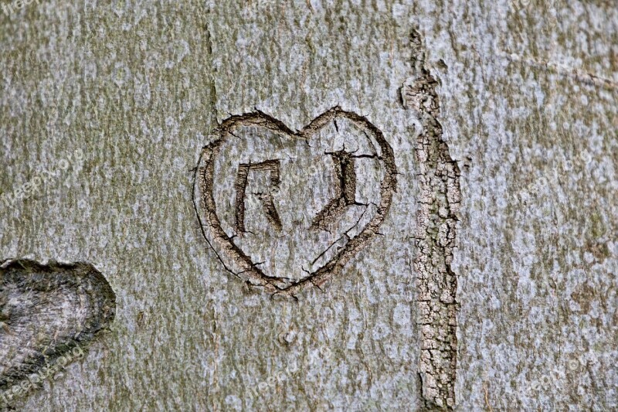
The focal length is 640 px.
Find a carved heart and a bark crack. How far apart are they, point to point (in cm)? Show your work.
Carved heart: pixel (292, 195), depth ≈ 47.7 cm
Bark crack: pixel (435, 240), depth ≈ 47.7 cm
Gap in the image plane ≈ 11.1 cm
Depth gap = 47.7 - 47.7 = 0.0 cm
Total distance = √(gap in the image plane² + depth gap²) = √(11.1² + 0.0²) = 11.1 cm
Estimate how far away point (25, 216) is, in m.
0.494
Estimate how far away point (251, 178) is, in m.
0.480
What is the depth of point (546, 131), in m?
0.489
